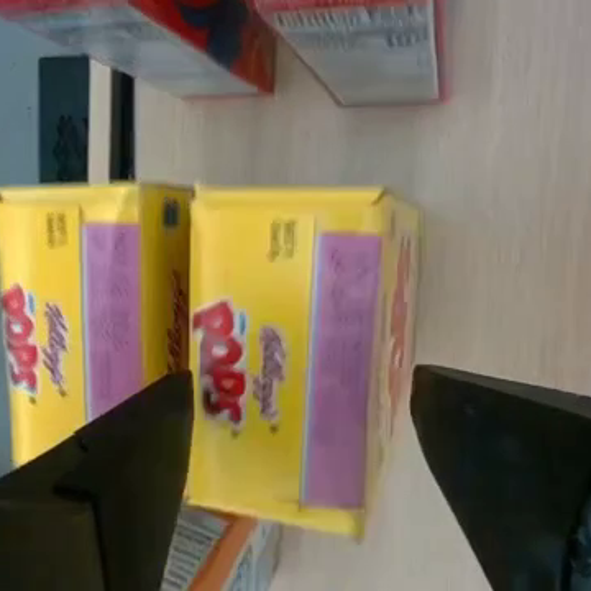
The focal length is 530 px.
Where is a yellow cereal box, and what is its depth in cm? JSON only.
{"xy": [294, 355], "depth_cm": 10.1}
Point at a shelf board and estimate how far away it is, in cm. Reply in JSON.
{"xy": [509, 196], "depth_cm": 19.8}
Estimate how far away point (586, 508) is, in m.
0.059
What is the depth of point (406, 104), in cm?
20.6
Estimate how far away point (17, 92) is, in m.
1.286
